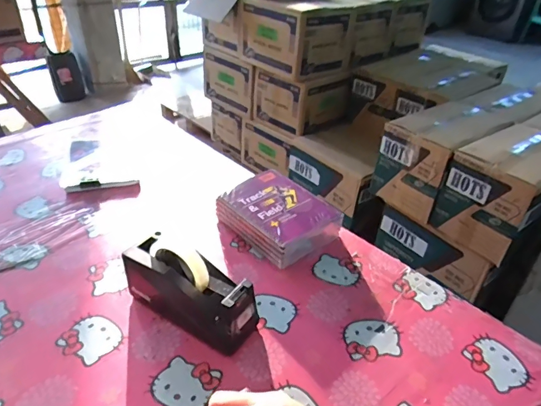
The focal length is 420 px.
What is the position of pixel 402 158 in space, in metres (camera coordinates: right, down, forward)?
(0.468, -0.157, 1.489)

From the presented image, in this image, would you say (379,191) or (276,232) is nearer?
(276,232)

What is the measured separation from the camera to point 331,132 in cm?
202.3

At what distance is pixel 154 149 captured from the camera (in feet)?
3.424

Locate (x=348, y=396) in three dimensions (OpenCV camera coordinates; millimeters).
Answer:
(102, 251, 544)

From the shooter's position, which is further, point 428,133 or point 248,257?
point 428,133

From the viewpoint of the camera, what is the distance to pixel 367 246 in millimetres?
796

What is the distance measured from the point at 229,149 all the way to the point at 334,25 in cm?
94.7

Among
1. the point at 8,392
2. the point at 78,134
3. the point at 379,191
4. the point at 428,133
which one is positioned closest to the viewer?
the point at 8,392

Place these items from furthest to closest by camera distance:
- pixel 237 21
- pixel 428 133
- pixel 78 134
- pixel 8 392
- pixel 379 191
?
pixel 237 21, pixel 379 191, pixel 428 133, pixel 78 134, pixel 8 392

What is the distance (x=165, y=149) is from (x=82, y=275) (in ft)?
1.435

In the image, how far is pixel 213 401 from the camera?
287 millimetres

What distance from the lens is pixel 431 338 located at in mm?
623

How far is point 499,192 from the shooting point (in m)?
1.255

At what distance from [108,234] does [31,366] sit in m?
0.279

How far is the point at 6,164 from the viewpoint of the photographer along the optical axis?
0.976m

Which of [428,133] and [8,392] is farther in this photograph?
[428,133]

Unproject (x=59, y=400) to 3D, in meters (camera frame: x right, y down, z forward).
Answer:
(-0.264, 0.248, 0.525)

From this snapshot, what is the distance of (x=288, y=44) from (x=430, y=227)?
0.985 meters

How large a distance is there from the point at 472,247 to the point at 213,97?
1.589 meters

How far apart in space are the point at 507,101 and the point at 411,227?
28.24 inches

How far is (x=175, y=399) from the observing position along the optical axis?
0.532 metres

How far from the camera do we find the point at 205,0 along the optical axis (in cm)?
212.7
